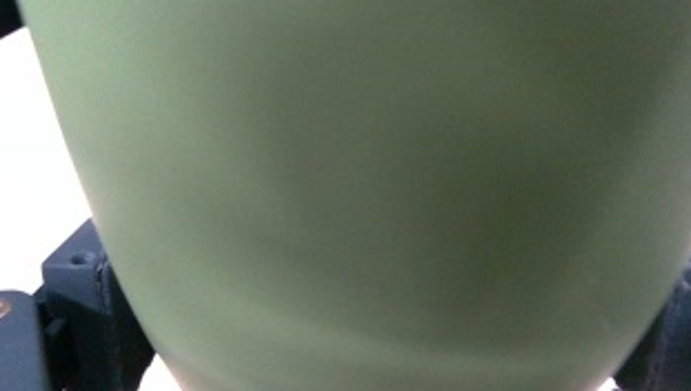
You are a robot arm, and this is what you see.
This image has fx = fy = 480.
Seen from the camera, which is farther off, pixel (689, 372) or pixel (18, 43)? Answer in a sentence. Between pixel (689, 372) and pixel (18, 43), the greater distance from the camera belongs to pixel (18, 43).
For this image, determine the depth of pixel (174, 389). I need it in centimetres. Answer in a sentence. Pixel (174, 389) lies at roughly 19.4 cm from the camera.
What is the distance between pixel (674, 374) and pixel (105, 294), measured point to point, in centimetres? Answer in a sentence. The distance separating pixel (674, 374) and pixel (105, 294) is roughly 8.4 cm.
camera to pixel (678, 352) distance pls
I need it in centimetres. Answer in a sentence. The picture puts pixel (678, 352) at a depth of 7.3 cm.
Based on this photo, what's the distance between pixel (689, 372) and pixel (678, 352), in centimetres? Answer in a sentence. The 3D distance between pixel (689, 372) and pixel (678, 352) comes to 0.5 cm.
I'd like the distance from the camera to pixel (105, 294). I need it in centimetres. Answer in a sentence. From the viewpoint of this photo, pixel (105, 294) is 6.8 cm away.
